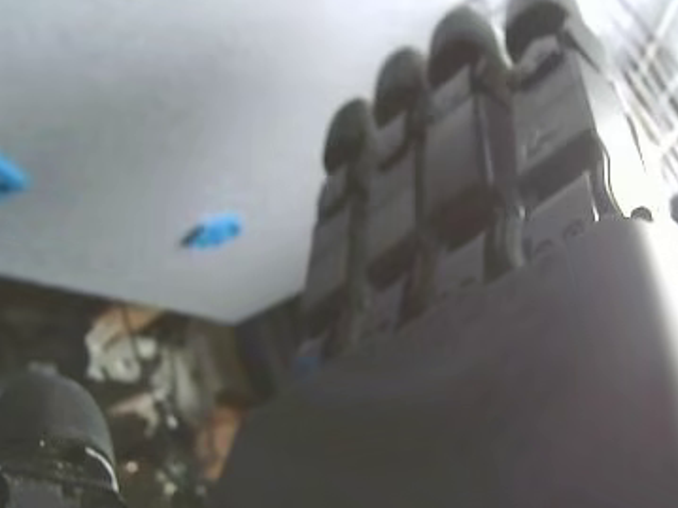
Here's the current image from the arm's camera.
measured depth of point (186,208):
51.6 cm
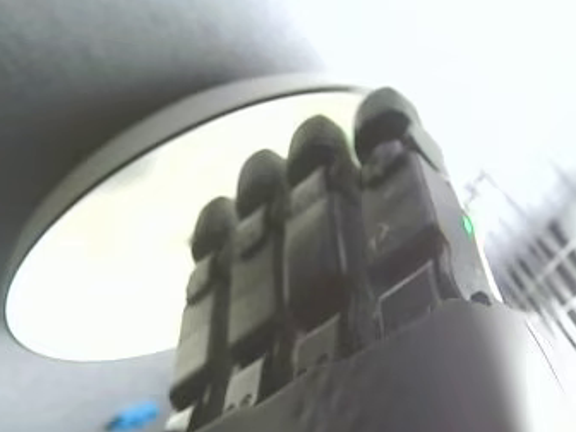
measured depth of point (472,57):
28.4 cm
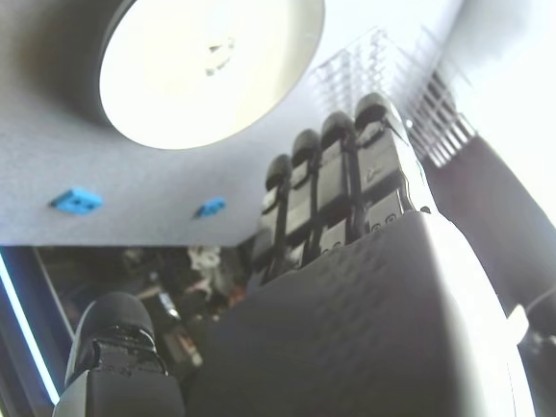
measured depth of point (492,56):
45.9 cm
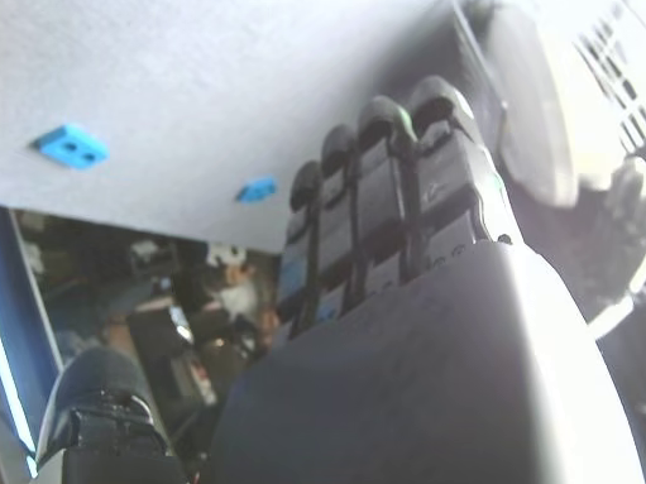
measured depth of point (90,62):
24.0 cm
